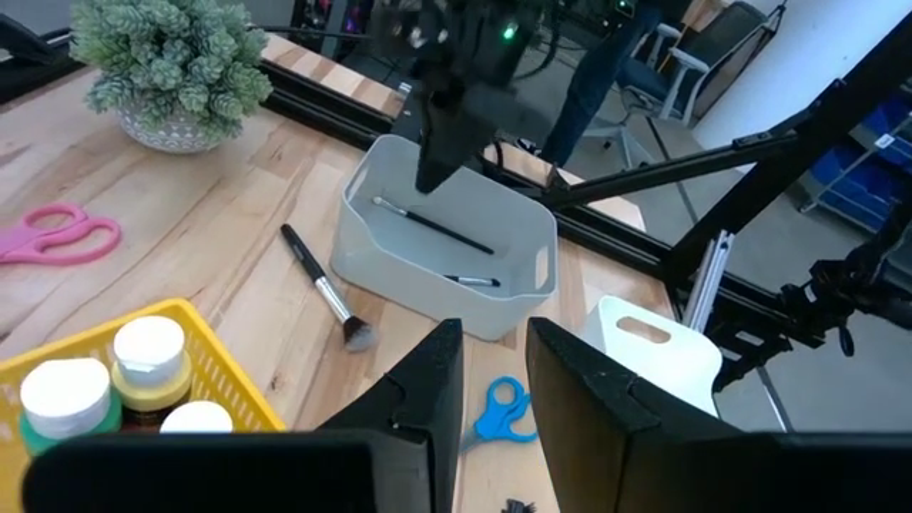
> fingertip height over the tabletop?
23.6 cm
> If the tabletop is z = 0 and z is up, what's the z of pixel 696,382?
5.3 cm
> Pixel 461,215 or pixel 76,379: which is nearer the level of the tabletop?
Pixel 461,215
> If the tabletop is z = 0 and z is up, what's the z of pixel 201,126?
5.7 cm
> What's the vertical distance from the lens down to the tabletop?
31.5 cm
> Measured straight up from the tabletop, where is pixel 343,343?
0.0 cm
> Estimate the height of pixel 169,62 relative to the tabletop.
10.8 cm
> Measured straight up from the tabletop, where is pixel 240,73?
10.5 cm
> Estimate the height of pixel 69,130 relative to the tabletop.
0.0 cm
